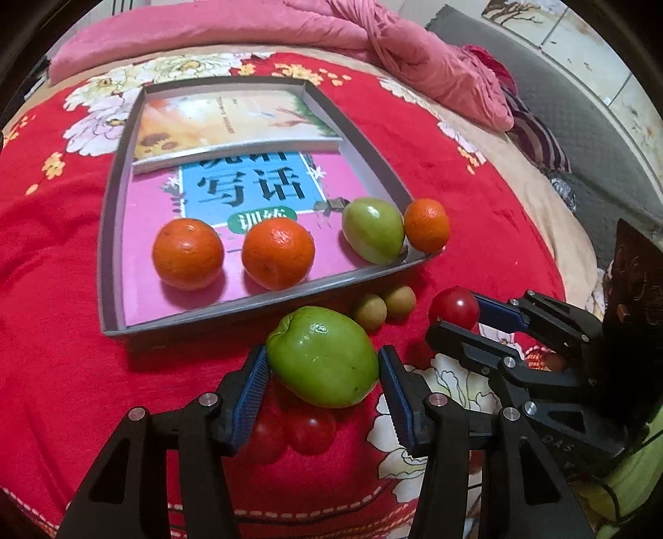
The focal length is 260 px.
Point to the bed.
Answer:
(62,290)

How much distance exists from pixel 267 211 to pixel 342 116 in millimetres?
159

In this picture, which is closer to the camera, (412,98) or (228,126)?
(228,126)

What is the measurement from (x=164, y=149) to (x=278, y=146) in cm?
10.4

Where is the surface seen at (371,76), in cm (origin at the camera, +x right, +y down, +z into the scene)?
(9.3, -42.3, 39.0)

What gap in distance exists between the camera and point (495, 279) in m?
0.234

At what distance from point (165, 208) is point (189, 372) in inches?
4.55

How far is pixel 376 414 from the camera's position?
0.474 ft

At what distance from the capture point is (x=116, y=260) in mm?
117

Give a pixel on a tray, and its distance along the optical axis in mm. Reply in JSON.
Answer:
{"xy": [112, 232], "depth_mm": 115}

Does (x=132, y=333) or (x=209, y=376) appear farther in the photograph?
(x=209, y=376)

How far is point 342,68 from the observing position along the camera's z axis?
0.367 m

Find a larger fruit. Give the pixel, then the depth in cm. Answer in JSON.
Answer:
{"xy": [323, 357], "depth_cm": 9.8}

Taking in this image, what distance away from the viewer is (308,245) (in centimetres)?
13.5

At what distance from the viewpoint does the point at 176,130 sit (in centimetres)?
17.8

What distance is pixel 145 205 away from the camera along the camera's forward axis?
14.8cm

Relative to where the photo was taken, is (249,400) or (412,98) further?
(412,98)

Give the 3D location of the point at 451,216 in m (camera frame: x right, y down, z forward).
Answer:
(0.140, -0.076, 0.255)

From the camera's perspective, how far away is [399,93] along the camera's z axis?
37.5 cm

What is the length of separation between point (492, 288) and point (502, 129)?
2.565ft
